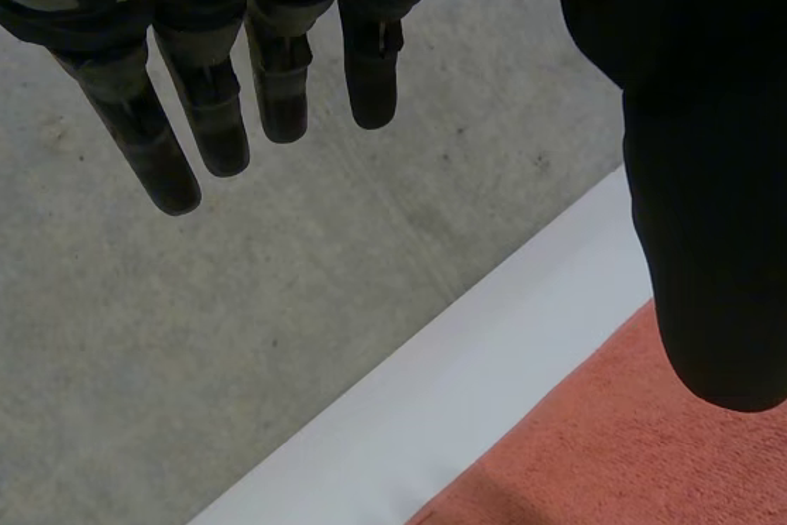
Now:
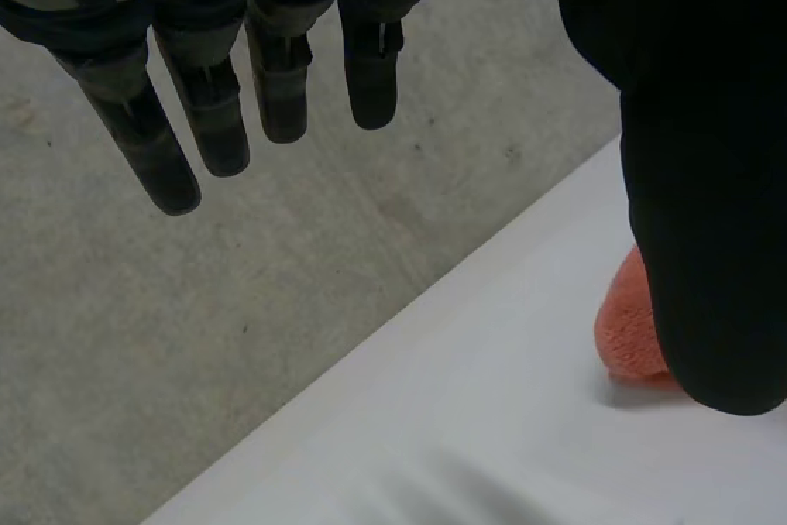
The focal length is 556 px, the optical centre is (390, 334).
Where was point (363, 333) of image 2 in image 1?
[392, 345]
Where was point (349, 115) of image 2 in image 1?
hidden
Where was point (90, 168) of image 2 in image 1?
[122, 182]
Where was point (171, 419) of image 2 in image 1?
[200, 433]
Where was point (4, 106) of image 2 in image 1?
[39, 123]
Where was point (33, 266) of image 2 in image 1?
[65, 280]
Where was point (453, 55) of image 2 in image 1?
[481, 64]
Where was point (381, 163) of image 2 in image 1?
[409, 173]
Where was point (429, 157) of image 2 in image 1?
[457, 166]
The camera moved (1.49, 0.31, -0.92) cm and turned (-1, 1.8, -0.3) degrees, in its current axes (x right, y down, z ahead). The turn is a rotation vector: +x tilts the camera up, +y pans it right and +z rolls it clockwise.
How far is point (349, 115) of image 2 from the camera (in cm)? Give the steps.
Match in image 1: hidden, so can't triangulate
Depth ~ 66.4 cm
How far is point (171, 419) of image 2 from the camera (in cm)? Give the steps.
Match in image 1: (200, 433)
Lens distortion: small
Corrected for the turn = (200, 433) rotated by (1, -1.8, 0.3) degrees = (180, 423)
Disparity in x = 180 - 171 = 9 px, too small to triangulate
Depth ~ 62.4 cm
